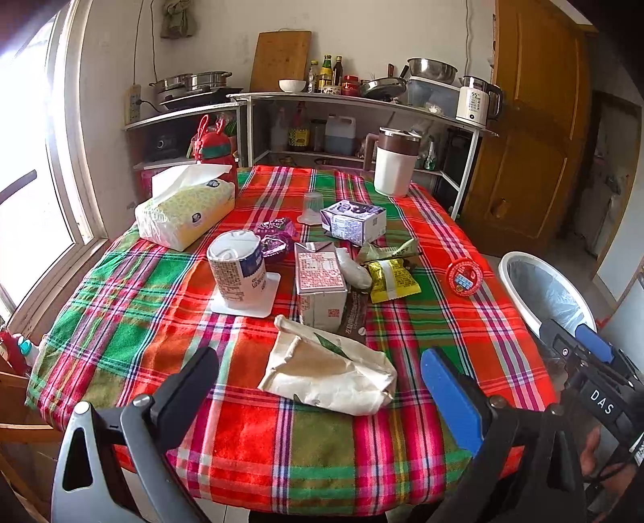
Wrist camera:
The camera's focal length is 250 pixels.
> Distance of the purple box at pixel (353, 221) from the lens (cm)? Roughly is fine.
approx. 29cm
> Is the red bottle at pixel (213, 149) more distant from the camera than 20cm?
yes
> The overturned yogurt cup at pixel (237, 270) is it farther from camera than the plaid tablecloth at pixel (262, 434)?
yes
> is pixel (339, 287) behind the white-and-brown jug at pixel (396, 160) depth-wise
no
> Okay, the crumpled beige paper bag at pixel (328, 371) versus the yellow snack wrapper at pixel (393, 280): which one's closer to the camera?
the crumpled beige paper bag
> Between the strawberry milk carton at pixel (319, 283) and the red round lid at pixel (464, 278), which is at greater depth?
the red round lid
